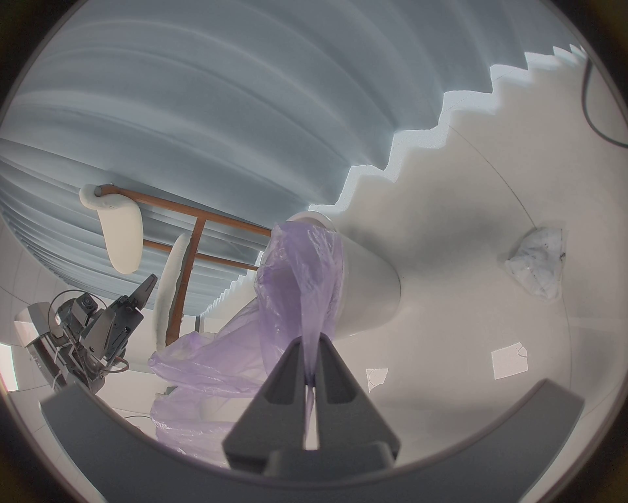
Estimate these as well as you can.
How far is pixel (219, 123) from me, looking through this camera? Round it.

30 centimeters.

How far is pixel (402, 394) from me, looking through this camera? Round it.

26 centimeters.

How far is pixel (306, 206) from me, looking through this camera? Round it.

65 centimeters.

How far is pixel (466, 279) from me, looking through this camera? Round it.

24 centimeters.

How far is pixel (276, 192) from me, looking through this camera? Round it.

57 centimeters.

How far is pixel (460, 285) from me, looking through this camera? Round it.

25 centimeters.

